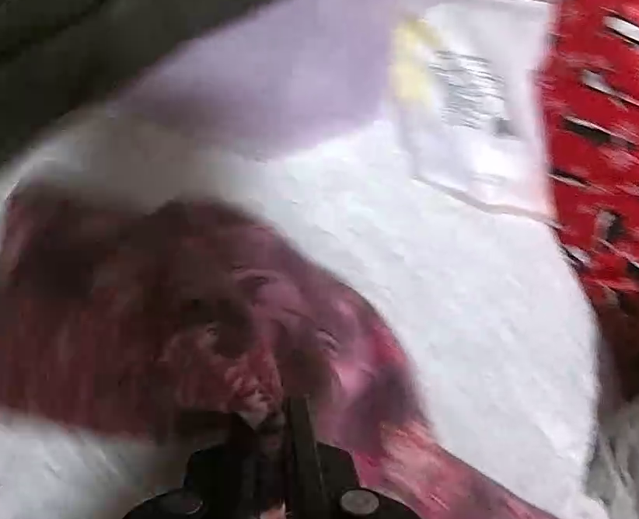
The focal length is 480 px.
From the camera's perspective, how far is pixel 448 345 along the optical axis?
0.736 ft

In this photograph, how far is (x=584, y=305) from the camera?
32.7 cm

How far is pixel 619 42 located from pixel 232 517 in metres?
0.43

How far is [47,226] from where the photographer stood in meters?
0.14

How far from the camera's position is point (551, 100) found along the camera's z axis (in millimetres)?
363

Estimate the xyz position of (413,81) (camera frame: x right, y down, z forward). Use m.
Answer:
(0.066, -0.123, 0.310)

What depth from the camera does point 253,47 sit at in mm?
240

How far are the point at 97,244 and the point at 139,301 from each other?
0.97 inches

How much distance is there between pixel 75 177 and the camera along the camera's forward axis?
157 millimetres

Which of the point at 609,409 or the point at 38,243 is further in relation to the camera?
the point at 609,409

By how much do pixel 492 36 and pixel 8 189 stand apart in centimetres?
36.5

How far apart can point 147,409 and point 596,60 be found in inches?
16.30

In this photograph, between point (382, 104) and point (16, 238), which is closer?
point (16, 238)

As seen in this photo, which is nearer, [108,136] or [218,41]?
[108,136]

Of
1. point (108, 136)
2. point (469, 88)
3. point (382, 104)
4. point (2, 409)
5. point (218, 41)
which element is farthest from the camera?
point (469, 88)

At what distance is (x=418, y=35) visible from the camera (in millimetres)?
337

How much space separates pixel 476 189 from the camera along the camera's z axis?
29.8 cm

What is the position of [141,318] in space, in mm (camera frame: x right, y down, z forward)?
(-57, 18, 144)

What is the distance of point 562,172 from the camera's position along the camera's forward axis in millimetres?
364

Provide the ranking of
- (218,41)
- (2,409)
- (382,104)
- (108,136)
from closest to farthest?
(2,409) → (108,136) → (218,41) → (382,104)

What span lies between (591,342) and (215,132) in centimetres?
29.4

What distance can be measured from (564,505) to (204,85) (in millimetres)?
301

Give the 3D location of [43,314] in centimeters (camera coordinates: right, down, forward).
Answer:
(-8.6, 1.6, 13.1)
